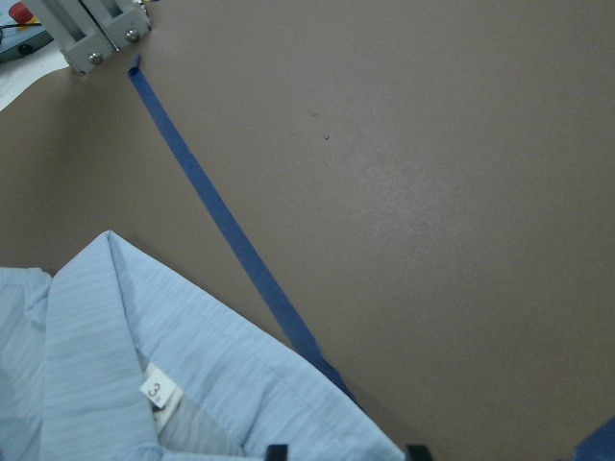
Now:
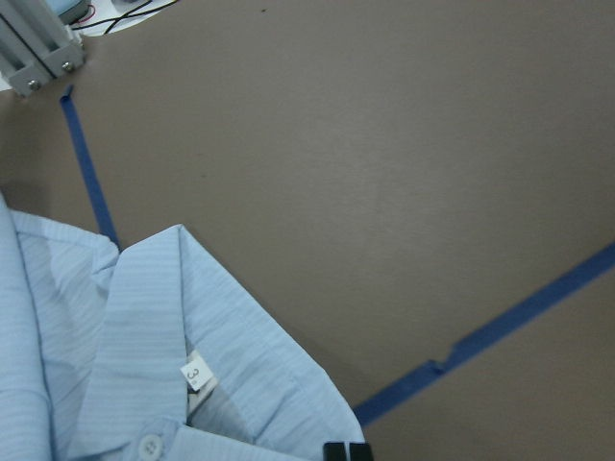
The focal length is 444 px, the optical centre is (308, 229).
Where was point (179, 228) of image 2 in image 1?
moved
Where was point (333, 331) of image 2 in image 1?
[565, 306]
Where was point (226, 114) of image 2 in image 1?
[336, 65]
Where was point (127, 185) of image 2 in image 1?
[230, 157]
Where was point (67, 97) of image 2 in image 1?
[136, 68]
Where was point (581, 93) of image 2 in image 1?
out of view
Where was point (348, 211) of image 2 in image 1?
[533, 158]
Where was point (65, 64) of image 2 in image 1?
[129, 33]
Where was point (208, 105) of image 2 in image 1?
[310, 58]
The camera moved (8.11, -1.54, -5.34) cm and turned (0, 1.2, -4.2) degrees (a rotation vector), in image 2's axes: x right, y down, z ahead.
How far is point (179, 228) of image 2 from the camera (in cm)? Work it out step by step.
Same point in image 1: it moved, so can't triangulate
Depth ≈ 27.3 cm
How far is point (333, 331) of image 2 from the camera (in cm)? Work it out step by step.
Same point in image 1: (565, 306)
Lens distortion: small
Without the rotation = (565, 306) rotated by (0, -1.2, 4.2) degrees = (547, 323)
Shift in x = 547 - 333 = 214 px
Pixels from centre = 547 - 308 = 239 px
Depth = (focal length * move right - pixels from centre * move ahead) / shift = (444 * 8.11 - 239 * (-5.34)) / 214 = (3600.84 - (-1276.26)) / 214 = 4877.1 / 214 = 22.8 cm
